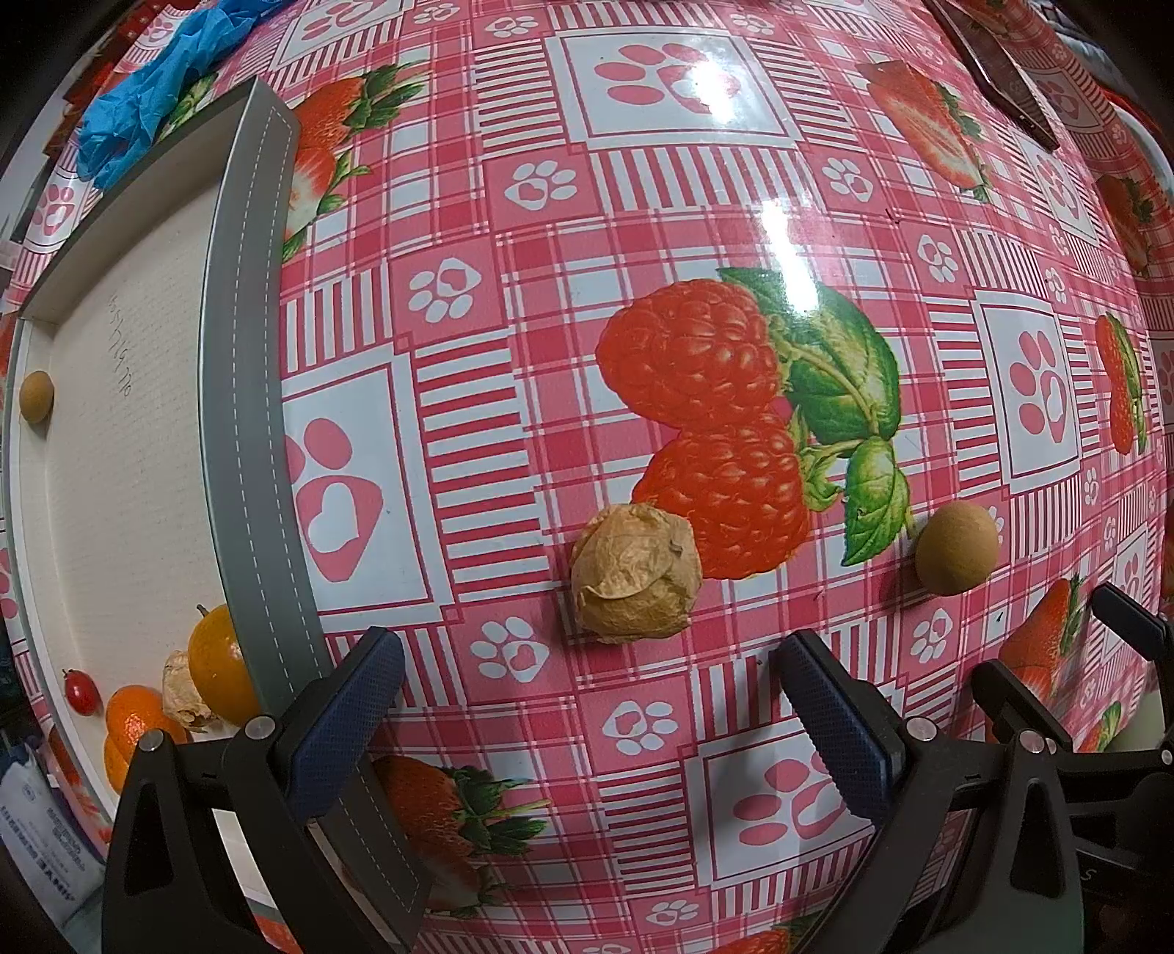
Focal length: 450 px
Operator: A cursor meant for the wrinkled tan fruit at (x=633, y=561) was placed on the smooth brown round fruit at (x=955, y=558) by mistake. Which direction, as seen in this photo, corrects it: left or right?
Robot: left
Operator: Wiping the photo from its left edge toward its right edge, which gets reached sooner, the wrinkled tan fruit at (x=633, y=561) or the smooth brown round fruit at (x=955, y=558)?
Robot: the wrinkled tan fruit
